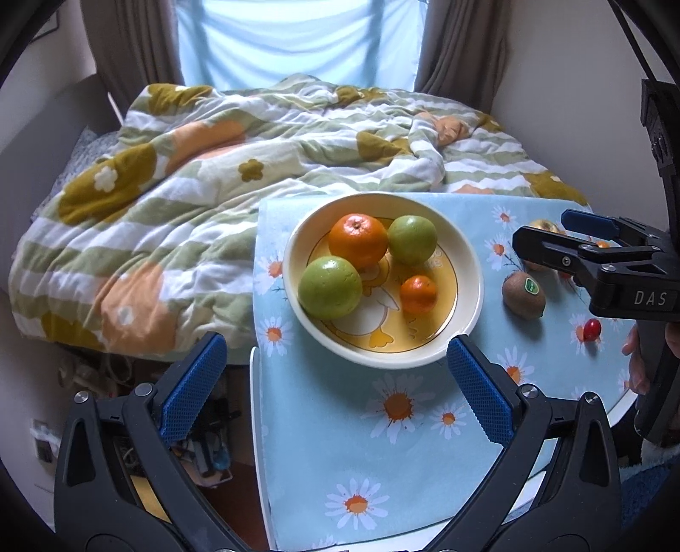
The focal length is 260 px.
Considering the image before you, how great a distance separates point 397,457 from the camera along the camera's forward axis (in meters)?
0.172

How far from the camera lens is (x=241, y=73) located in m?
1.073

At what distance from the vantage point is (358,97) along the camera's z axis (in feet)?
3.123

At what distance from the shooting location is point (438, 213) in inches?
11.21

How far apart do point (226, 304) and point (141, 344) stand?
9.28 inches

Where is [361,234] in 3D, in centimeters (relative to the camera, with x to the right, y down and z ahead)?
(2.2, -2.3, 24.0)

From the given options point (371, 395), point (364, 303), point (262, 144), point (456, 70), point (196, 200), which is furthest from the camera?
point (456, 70)

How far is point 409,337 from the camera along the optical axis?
0.231 metres

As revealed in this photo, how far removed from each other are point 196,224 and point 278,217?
1.146ft

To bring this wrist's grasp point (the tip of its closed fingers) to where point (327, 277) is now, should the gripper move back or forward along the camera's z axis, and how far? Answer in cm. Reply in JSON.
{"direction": "forward", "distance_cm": 7.6}

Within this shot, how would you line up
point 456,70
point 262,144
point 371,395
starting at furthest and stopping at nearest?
point 456,70 → point 262,144 → point 371,395

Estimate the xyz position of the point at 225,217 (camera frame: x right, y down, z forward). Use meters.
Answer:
(-0.264, -0.098, 0.568)

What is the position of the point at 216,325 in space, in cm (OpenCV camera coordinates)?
(-21.5, 11.7, 41.5)

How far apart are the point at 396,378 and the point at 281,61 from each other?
4.835ft

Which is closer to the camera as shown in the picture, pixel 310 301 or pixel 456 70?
pixel 310 301

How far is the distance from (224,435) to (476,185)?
976 millimetres

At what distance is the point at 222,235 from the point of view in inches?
20.41

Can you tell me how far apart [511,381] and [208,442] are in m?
0.745

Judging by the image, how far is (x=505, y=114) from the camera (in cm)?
103.4

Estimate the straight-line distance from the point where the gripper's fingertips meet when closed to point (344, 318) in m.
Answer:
0.111

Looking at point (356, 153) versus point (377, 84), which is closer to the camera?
point (356, 153)

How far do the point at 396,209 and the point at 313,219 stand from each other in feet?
0.332

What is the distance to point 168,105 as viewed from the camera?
640 mm

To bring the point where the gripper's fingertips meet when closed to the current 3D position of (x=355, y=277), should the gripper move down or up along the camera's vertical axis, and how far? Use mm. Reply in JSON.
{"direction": "up", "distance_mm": 20}

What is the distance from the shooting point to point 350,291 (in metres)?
0.211

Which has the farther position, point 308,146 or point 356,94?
point 356,94

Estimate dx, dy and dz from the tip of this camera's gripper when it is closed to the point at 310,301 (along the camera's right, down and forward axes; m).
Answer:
(-0.022, -0.001, 0.077)
